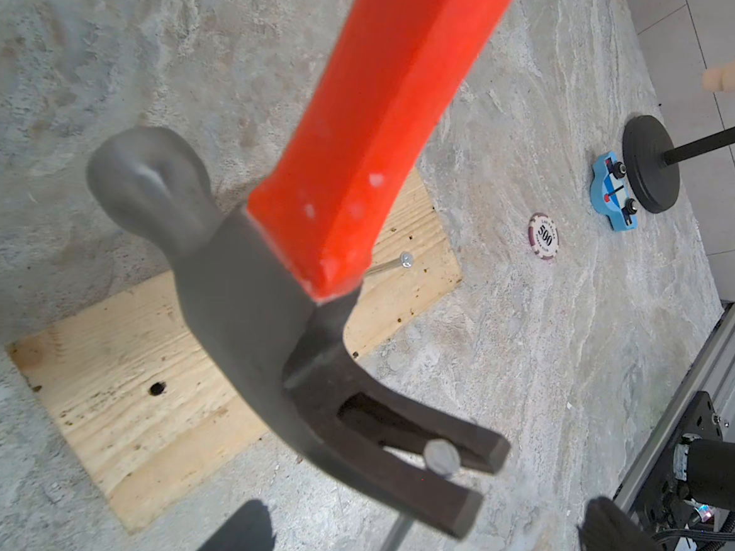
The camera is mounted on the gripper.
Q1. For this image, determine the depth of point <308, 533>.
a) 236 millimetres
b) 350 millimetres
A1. a

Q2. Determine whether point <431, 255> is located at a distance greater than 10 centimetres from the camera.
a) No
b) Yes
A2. b

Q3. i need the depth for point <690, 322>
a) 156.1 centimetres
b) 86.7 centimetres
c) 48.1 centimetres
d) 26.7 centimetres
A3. c

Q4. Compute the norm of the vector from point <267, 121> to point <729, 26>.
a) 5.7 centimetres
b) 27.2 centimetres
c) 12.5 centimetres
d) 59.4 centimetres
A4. d

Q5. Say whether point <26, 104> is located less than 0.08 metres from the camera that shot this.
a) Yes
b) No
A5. b

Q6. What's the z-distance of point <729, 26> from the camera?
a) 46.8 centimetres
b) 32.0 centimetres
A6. a

